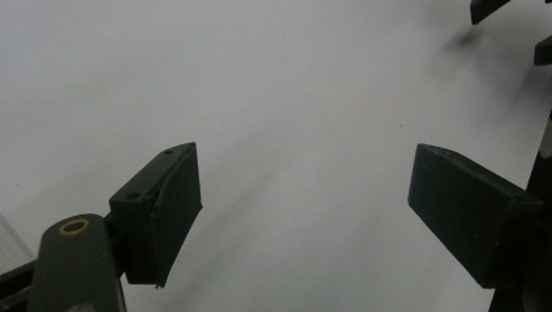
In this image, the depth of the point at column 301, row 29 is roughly 23.6 cm.
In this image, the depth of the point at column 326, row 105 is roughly 21.1 cm.
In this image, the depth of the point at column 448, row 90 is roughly 25.6 cm.
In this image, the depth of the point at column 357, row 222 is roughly 18.1 cm.
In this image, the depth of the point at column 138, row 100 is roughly 17.4 cm.
